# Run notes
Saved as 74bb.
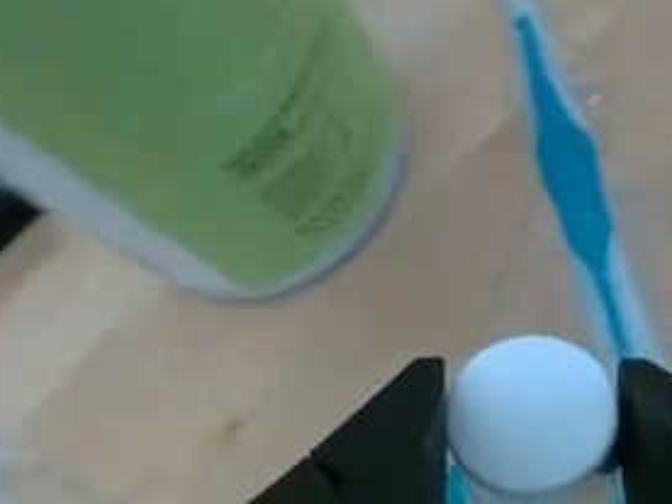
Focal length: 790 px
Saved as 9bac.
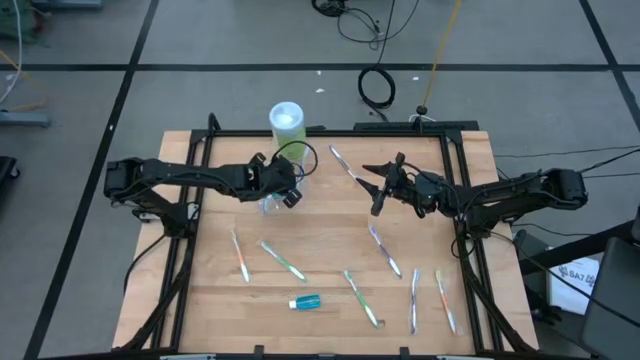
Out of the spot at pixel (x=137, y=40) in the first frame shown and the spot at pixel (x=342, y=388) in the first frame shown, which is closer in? the spot at pixel (x=137, y=40) in the first frame shown
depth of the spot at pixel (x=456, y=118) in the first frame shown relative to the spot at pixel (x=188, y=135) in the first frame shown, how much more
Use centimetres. about 8.5 cm
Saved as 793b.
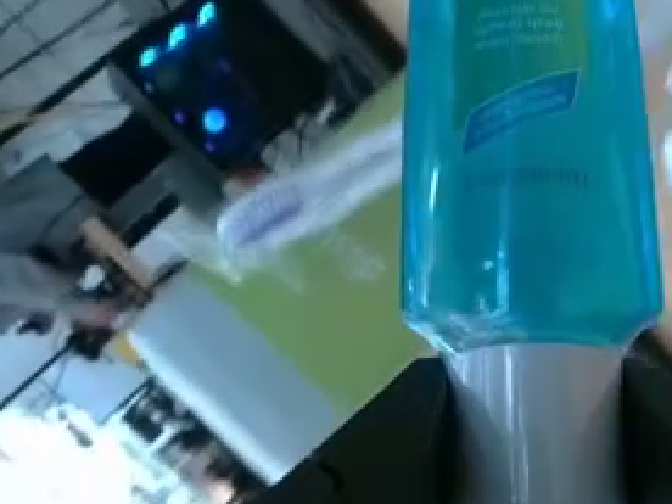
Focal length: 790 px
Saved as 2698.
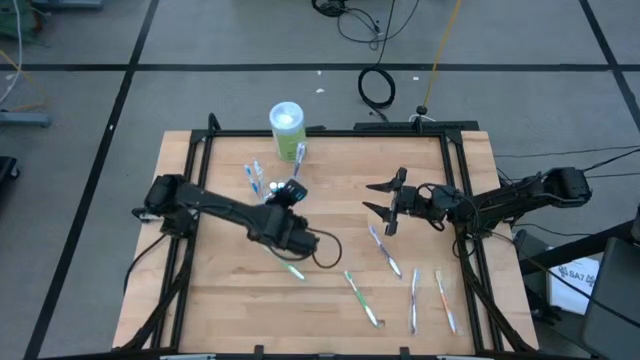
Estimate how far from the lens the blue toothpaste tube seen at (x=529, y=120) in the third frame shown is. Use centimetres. about 10.8 cm
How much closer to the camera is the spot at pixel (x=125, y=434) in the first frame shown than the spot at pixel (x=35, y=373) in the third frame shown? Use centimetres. 293.2 cm
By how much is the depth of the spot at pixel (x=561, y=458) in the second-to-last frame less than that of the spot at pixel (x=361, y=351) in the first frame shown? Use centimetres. 16.0 cm
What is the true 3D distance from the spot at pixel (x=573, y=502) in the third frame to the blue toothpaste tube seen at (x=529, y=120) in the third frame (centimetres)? about 5.1 cm
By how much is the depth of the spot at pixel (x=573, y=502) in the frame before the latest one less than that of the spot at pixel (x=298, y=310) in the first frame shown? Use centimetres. 17.5 cm
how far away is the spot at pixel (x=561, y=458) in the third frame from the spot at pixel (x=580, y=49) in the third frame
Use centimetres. about 5.9 cm
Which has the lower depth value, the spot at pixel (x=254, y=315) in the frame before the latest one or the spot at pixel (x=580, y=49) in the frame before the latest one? the spot at pixel (x=580, y=49) in the frame before the latest one
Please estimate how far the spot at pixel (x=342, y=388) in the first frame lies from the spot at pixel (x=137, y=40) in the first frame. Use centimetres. about 13.0 cm
